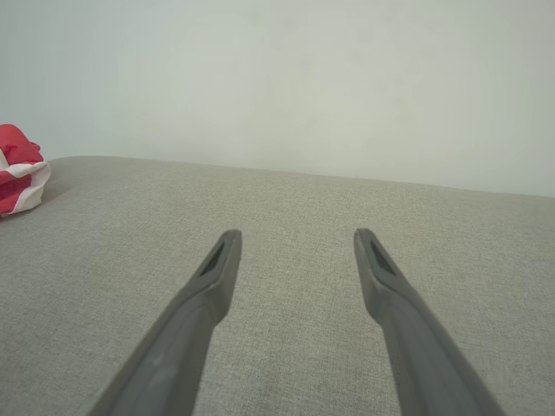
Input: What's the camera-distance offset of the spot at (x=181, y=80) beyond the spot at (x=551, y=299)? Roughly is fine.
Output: 0.37 meters
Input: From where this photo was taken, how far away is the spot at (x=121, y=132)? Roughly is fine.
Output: 0.70 meters
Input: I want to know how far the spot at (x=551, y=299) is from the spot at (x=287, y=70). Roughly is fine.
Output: 0.48 meters
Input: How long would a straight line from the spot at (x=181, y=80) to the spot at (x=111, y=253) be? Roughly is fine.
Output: 0.42 meters
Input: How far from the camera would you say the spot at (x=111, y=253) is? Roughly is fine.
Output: 0.29 meters
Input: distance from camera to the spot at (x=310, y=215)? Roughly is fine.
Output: 0.32 meters
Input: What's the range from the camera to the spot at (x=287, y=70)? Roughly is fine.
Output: 0.50 meters
